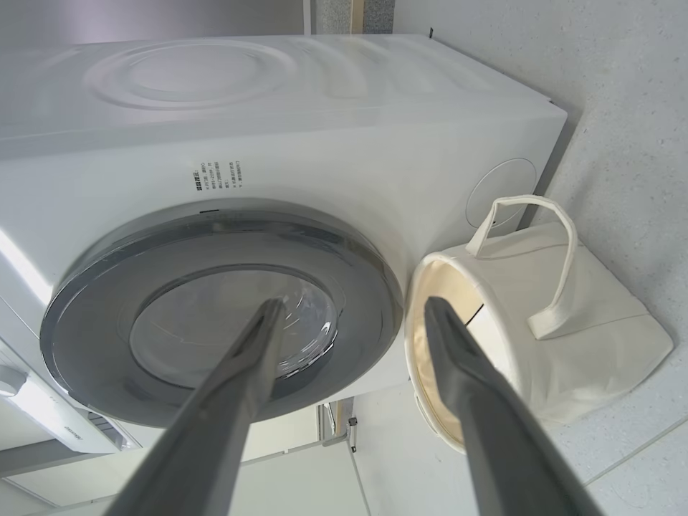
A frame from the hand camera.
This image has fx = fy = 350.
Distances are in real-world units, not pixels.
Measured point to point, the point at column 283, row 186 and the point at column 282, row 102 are 0.11 m apart.
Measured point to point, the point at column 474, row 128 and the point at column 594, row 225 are 0.21 m apart.
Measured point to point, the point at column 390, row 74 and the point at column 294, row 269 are 0.32 m apart.
